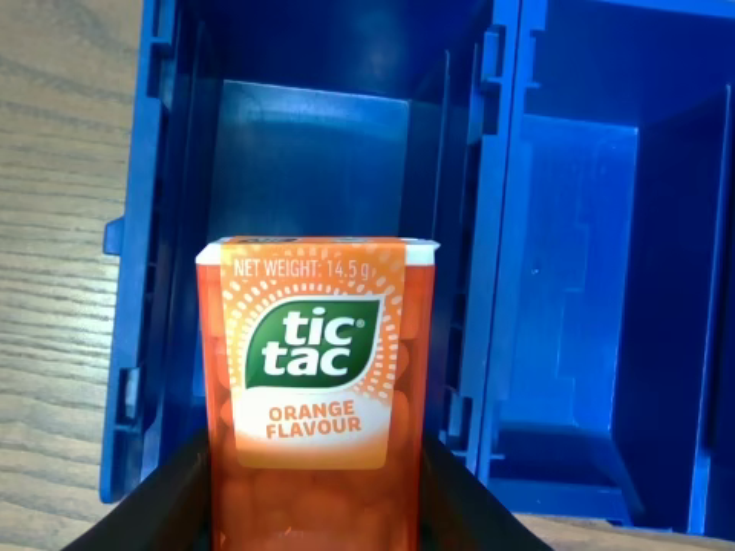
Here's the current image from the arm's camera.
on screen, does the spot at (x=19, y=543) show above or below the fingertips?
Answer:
below
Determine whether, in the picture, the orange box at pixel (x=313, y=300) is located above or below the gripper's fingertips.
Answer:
above
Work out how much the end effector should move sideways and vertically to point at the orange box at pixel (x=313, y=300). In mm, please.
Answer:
right: 1 millimeter, up: 38 millimeters
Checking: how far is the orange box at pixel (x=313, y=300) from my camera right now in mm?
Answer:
77 millimeters
